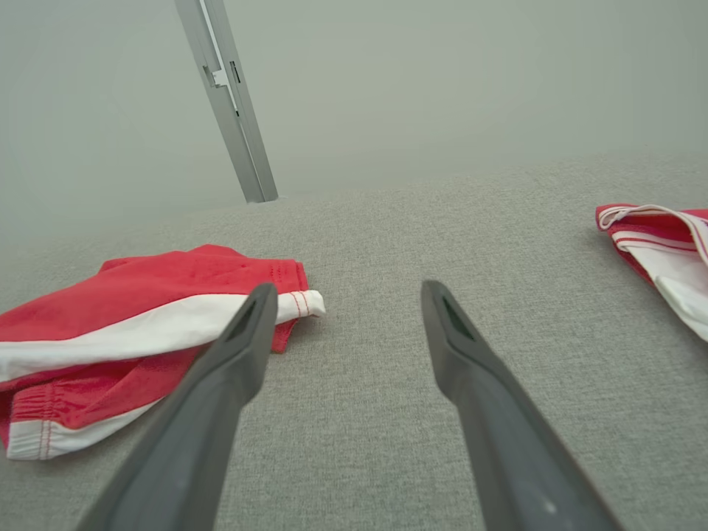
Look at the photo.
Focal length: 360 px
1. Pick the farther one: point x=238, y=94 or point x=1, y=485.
Point x=238, y=94
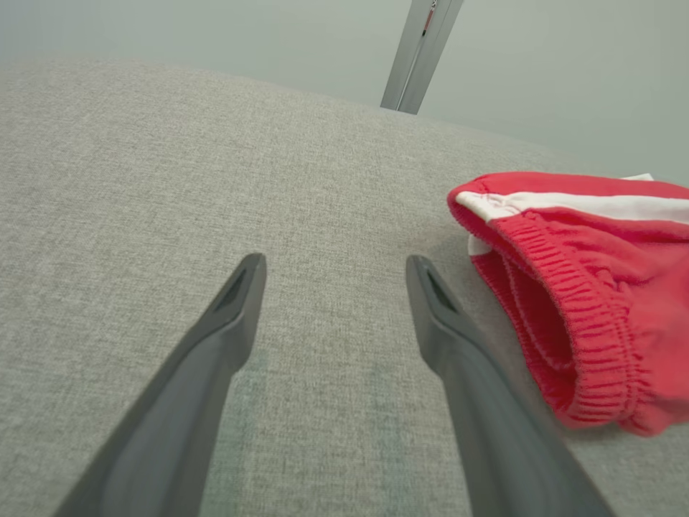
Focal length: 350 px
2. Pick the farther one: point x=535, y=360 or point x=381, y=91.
Point x=381, y=91
